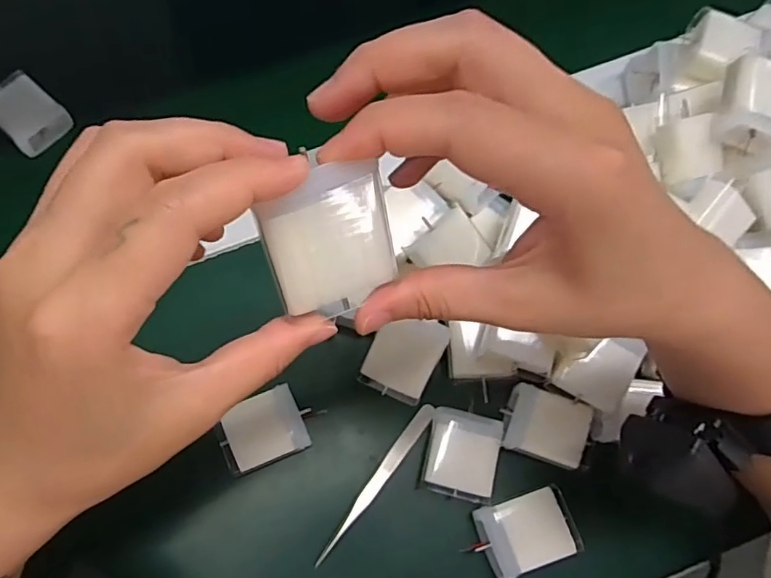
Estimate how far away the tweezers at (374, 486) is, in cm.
34.2
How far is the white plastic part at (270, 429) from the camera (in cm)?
34.2
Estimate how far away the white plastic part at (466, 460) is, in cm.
34.1
